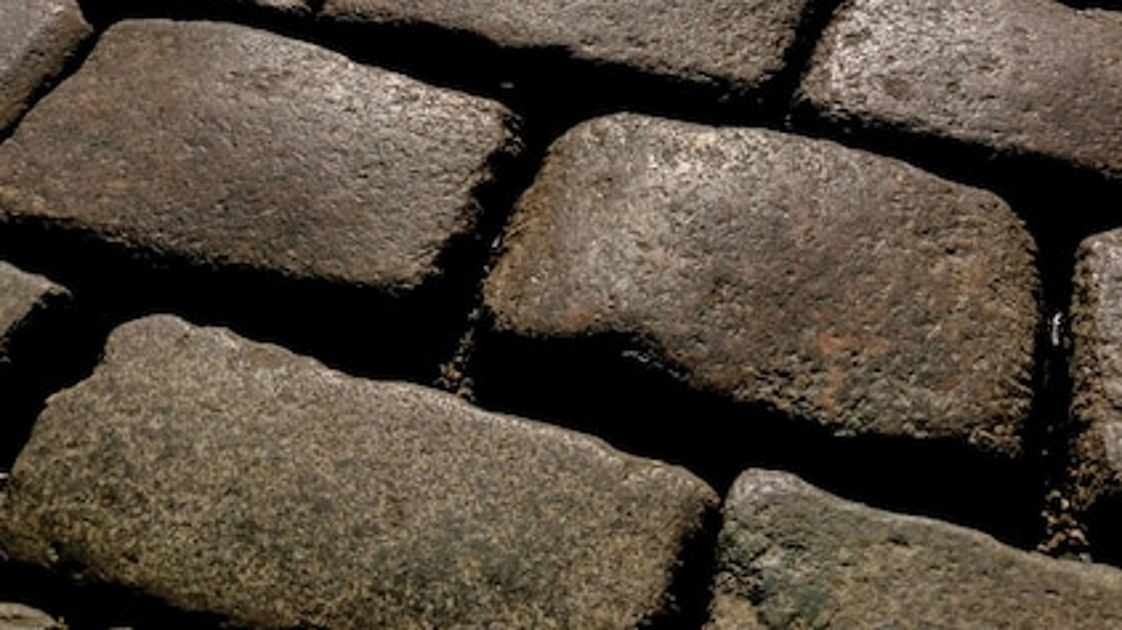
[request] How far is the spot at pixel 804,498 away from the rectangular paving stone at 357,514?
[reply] Just about 14 centimetres.
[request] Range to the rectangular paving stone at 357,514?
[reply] It's 65 centimetres away.
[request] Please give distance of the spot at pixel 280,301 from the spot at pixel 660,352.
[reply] roughly 13 centimetres
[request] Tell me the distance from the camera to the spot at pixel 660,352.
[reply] Somewhere near 69 centimetres.
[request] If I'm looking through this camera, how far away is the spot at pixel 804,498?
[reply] 65 centimetres or so.
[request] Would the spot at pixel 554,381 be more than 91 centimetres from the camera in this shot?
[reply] no
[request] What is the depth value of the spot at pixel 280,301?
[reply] The depth is 72 centimetres.
